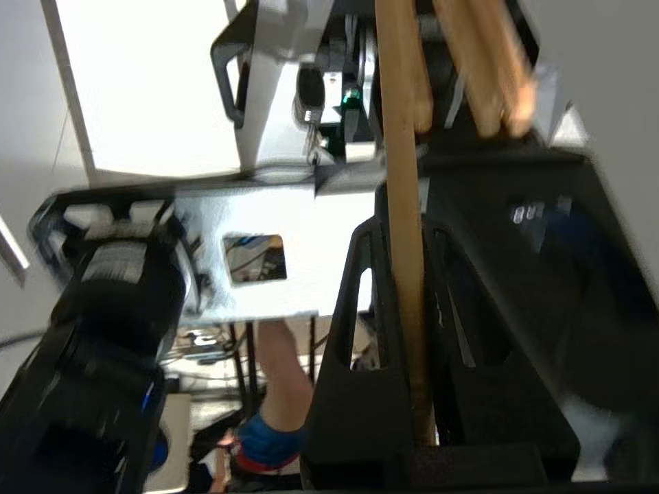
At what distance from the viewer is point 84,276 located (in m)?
0.34

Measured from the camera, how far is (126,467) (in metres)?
0.29

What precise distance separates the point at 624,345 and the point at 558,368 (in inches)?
1.67

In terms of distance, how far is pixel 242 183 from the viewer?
1.200 ft

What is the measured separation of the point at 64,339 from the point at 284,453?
99.9 centimetres

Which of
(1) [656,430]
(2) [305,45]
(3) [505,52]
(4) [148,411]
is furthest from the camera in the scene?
(2) [305,45]

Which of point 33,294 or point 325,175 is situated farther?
point 33,294

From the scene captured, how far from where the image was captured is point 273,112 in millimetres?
619

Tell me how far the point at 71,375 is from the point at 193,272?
131 mm

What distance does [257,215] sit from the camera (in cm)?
37.8

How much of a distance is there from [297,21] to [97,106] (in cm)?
57.1

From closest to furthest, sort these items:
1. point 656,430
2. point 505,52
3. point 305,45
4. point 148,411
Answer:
point 505,52 → point 656,430 → point 148,411 → point 305,45

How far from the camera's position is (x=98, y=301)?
1.048ft

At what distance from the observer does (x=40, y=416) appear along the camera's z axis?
274mm

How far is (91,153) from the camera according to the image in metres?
0.99

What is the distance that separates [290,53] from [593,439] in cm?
51.5

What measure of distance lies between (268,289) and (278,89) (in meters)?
0.30

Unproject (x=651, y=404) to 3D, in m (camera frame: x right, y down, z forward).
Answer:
(0.153, 0.075, 0.198)

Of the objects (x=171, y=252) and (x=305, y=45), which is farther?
(x=305, y=45)

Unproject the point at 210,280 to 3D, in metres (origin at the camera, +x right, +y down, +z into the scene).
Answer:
(-0.107, 0.030, 0.413)

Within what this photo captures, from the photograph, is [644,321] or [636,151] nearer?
[636,151]

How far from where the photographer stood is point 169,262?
365mm

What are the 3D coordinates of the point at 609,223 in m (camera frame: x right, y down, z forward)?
(0.209, -0.018, 0.315)
